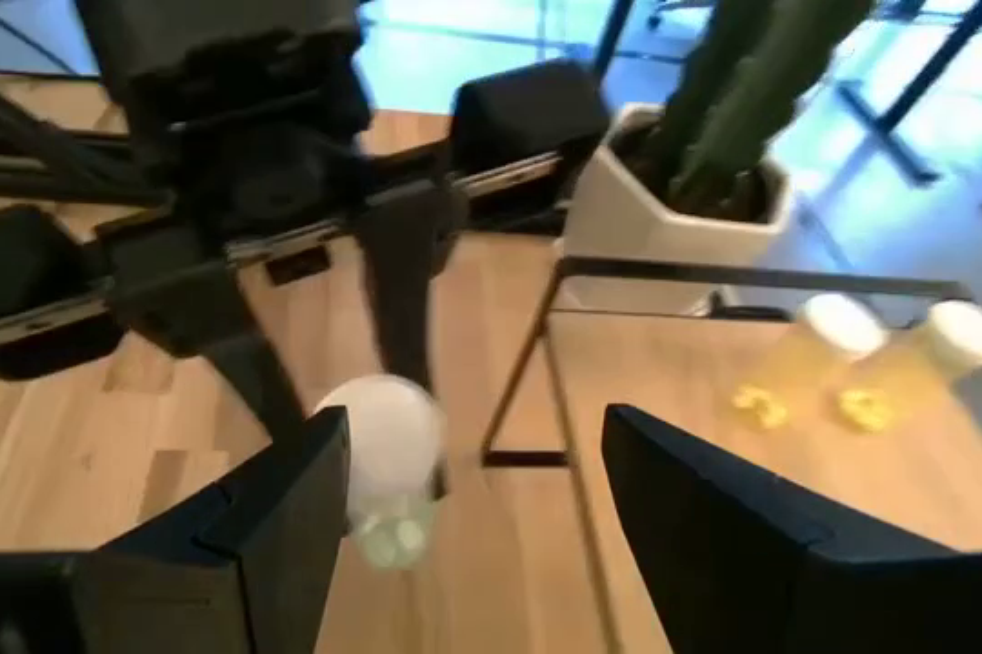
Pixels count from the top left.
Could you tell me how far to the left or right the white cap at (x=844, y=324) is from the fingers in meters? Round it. 0.14 metres right
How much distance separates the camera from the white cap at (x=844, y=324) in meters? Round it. 0.21 metres
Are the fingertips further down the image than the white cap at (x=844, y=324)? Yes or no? Yes
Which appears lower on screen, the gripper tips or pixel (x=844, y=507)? Pixel (x=844, y=507)
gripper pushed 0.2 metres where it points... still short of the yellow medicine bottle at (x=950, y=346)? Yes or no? No
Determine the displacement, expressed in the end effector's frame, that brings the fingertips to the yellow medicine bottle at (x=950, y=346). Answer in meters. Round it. 0.18 metres right / 0.03 metres down / 0.10 metres forward
